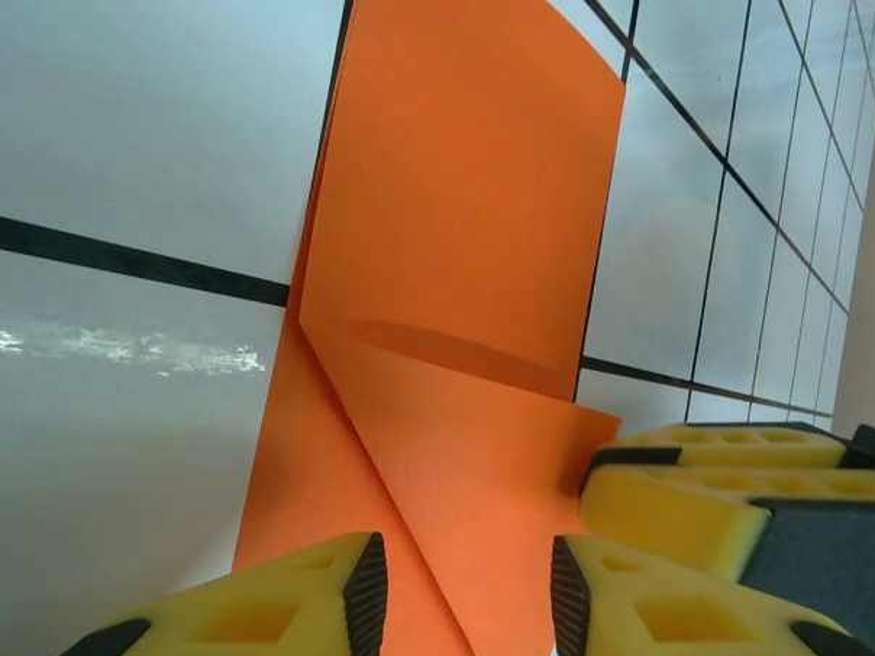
Operator: What's the vertical misalignment between the gripper heading and the orange sheet at x=423, y=423, seen in the wrist cam? Answer in centimetres. Use a full sentence.
Robot: In the wrist camera image, the vertical offset of the orange sheet at x=423, y=423 from the gripper's pointing line is 0.3 cm up.
Operator: What's the distance from my viewpoint to the orange sheet at x=423, y=423? Answer in centimetres. Use a full sentence.
Robot: The depth of the orange sheet at x=423, y=423 is 12.3 cm.
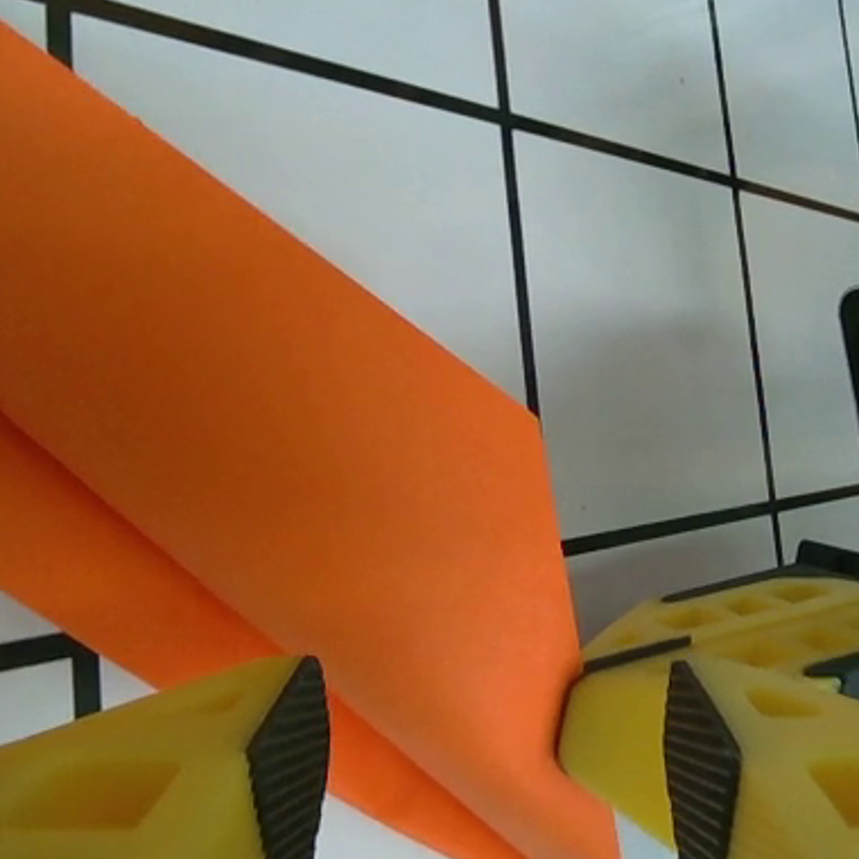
Operator: What's the vertical misalignment between the gripper heading and the part-folded orange paper plane at x=44, y=344, seen in the wrist cam? Answer in centimetres. Use a full sentence.
Robot: In the wrist camera image, the vertical offset of the part-folded orange paper plane at x=44, y=344 from the gripper's pointing line is 2.4 cm up.
Operator: What's the distance from my viewpoint to the part-folded orange paper plane at x=44, y=344? Answer in centimetres. Use a full sentence.
Robot: The depth of the part-folded orange paper plane at x=44, y=344 is 11.7 cm.
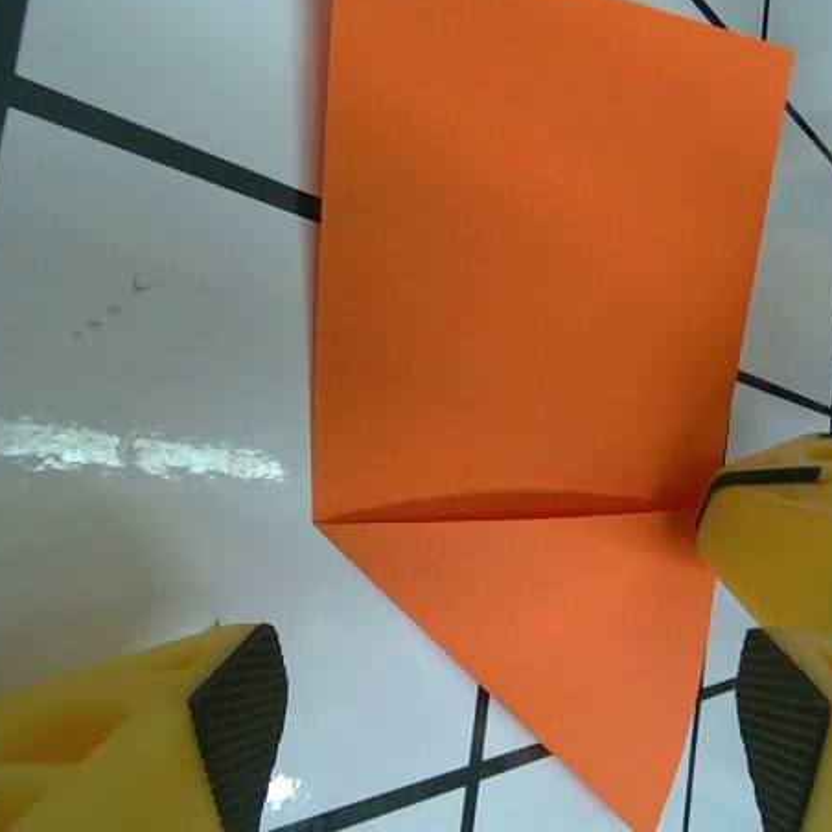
Operator: What's the vertical misalignment between the gripper heading and the part-folded orange paper plane at x=551, y=150, seen in the wrist cam? Answer in centimetres. Use a full sentence.
Robot: In the wrist camera image, the vertical offset of the part-folded orange paper plane at x=551, y=150 from the gripper's pointing line is 5.3 cm up.
Operator: What's the distance from my viewpoint to the part-folded orange paper plane at x=551, y=150? Answer in centimetres. Use a full sentence.
Robot: The depth of the part-folded orange paper plane at x=551, y=150 is 13.5 cm.
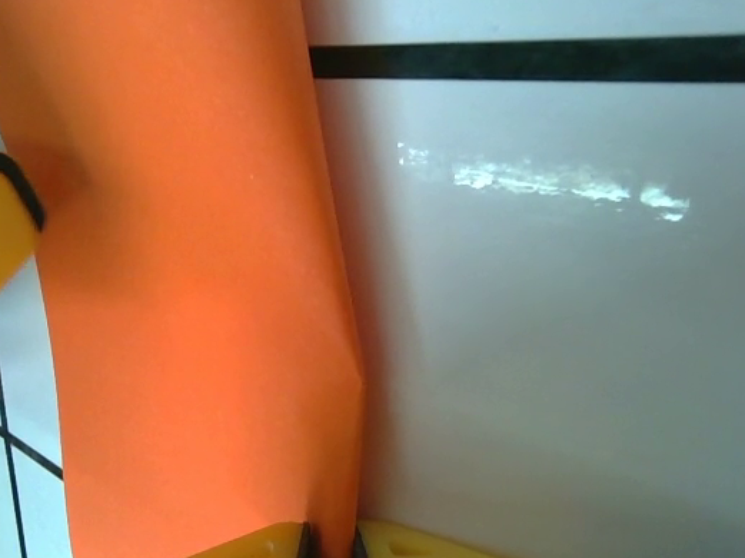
Operator: What's the vertical misalignment between the gripper heading and the orange sheet at x=155, y=113, seen in the wrist cam? Answer in centimetres. Use a full sentence.
Robot: In the wrist camera image, the vertical offset of the orange sheet at x=155, y=113 from the gripper's pointing line is 6.5 cm up.
Operator: What's the distance from my viewpoint to the orange sheet at x=155, y=113? Answer in centimetres. Use a full sentence.
Robot: The depth of the orange sheet at x=155, y=113 is 9.0 cm.
